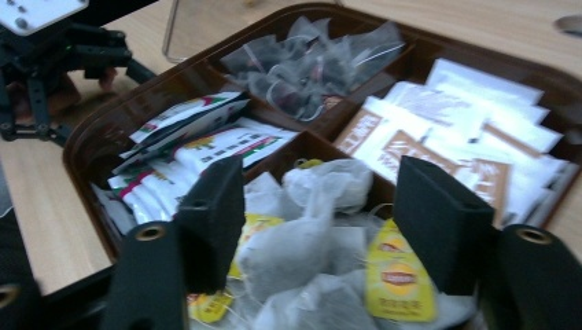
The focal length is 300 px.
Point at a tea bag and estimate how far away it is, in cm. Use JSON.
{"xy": [279, 259], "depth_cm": 13.1}
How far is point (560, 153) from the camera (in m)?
0.181
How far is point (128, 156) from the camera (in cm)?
20.0
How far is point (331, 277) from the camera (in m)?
0.132
